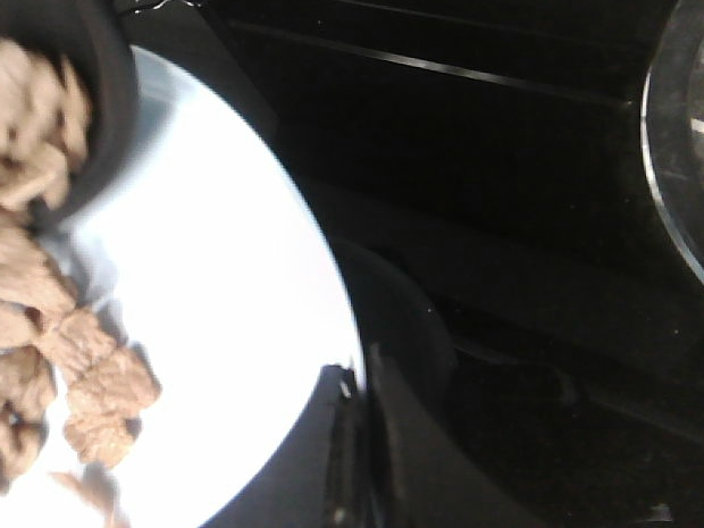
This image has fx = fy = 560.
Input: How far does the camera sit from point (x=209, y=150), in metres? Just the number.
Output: 0.139
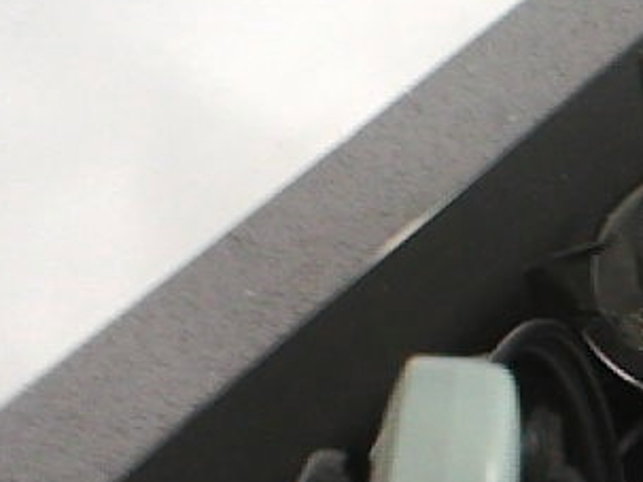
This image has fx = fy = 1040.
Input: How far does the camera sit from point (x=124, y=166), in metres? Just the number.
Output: 0.578
